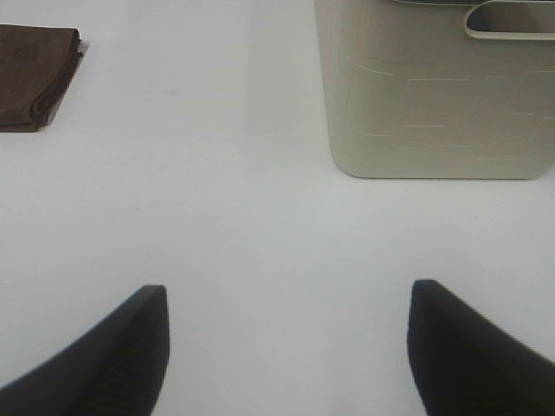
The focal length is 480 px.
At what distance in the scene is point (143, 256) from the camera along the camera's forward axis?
412mm

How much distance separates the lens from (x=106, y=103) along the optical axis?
53.0 centimetres

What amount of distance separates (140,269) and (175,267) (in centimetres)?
2.8

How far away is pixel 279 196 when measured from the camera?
0.45m

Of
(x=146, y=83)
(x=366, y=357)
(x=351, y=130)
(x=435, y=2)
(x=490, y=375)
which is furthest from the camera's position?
(x=146, y=83)

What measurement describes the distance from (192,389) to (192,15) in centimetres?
48.8

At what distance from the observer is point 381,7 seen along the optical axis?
12.39 inches

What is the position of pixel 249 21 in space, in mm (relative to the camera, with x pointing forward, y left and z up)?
(637, 37, 246)

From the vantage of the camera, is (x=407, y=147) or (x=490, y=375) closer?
(x=490, y=375)

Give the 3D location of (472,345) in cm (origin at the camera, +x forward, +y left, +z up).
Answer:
(8.8, -3.5, -2.4)

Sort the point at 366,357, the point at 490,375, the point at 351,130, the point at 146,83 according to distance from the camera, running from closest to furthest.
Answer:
the point at 490,375 < the point at 366,357 < the point at 351,130 < the point at 146,83

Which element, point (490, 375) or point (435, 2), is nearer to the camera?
point (490, 375)

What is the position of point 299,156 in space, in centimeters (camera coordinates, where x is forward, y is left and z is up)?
(48.7, -2.3, 5.2)

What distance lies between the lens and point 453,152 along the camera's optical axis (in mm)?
427

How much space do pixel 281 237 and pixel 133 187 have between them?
0.15m

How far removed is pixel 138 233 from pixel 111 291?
0.185 feet

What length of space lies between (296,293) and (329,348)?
51mm

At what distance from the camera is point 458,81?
14.11 inches

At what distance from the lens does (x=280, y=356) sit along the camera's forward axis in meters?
0.36

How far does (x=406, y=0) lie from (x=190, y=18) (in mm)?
408

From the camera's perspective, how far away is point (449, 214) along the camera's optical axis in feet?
1.45

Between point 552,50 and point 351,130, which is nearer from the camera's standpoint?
point 552,50

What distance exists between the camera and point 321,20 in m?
0.55
